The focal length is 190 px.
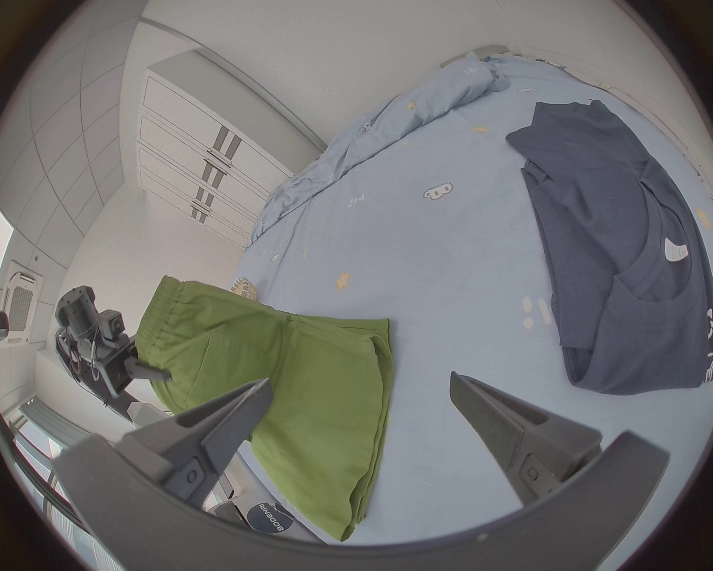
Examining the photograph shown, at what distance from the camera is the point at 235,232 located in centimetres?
205.1

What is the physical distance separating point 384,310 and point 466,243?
0.468 ft

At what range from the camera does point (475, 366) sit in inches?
6.32

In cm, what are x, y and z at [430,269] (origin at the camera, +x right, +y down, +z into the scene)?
(9.9, -2.2, 24.5)

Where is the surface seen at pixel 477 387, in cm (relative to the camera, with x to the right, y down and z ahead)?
(5.3, 4.4, 6.8)

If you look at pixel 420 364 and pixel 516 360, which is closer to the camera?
pixel 516 360

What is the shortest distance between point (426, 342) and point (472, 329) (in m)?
0.05

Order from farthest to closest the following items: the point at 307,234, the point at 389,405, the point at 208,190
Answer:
the point at 208,190
the point at 307,234
the point at 389,405

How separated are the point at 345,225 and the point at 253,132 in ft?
4.28

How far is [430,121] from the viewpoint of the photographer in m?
0.43

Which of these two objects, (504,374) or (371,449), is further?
(371,449)

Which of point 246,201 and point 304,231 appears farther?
point 246,201

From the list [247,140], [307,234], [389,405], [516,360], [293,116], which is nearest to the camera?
[516,360]

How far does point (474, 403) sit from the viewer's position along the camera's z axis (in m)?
0.07

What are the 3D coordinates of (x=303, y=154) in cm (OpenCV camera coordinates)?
(-43.2, -108.2, 136.1)

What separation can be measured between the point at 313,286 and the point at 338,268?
76 mm

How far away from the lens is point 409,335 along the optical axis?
0.22 metres

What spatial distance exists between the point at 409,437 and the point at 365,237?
33.0 centimetres

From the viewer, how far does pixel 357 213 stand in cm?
43.6

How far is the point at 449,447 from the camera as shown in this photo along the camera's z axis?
5.43 inches

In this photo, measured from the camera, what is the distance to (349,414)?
0.20 meters

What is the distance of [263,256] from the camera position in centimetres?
83.8

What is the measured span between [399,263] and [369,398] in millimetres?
191
